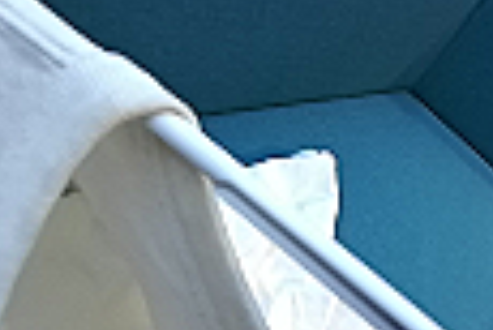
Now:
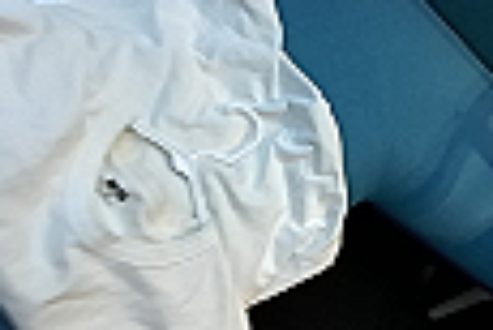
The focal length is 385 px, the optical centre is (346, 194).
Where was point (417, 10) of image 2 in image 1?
[473, 172]
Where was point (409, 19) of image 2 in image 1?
[462, 184]
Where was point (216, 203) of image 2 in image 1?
out of view
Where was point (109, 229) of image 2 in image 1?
out of view
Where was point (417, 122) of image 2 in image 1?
[466, 309]
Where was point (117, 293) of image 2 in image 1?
out of view
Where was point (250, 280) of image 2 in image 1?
out of view
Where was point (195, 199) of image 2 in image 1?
out of view
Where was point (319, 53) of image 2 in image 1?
[354, 239]
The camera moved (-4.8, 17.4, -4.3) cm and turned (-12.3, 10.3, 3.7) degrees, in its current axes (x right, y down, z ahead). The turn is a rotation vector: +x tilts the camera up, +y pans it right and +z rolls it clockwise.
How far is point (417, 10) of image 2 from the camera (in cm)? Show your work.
In image 1: (473, 172)
Lens distortion: small
With the camera's turn undone = (473, 172) rotated by (12.3, -10.3, -3.7) degrees = (399, 83)
Parallax in y = 83 - 10 = 73 px
Pixels from centre = 83 - 194 = -111 px
Depth = (focal length * move down - pixels from centre * move ahead) / parallax = (385 * 17.4 - (-111) * (-4.3)) / 73 = (6699 - 477.3) / 73 = 6221.7 / 73 = 85.2 cm
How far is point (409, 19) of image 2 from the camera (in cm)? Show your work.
In image 1: (462, 184)
Lens distortion: small
With the camera's turn undone = (462, 184) rotated by (12.3, -10.3, -3.7) degrees = (388, 96)
Parallax in y = 96 - 19 = 77 px
Pixels from centre = 96 - 194 = -98 px
Depth = (focal length * move down - pixels from centre * move ahead) / parallax = (385 * 17.4 - (-98) * (-4.3)) / 77 = (6699 - 421.4) / 77 = 6277.6 / 77 = 81.5 cm
